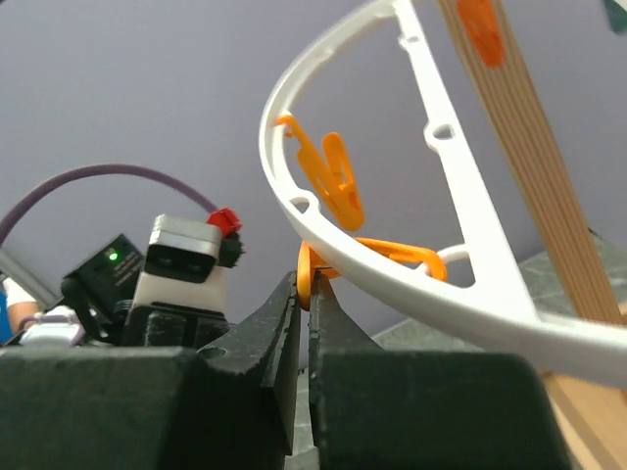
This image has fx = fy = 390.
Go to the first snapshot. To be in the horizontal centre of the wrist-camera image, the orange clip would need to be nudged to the left.
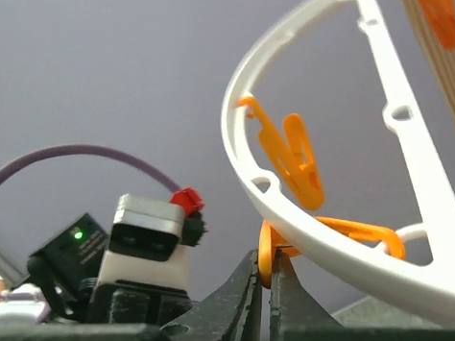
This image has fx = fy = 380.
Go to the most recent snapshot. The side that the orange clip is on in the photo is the right.
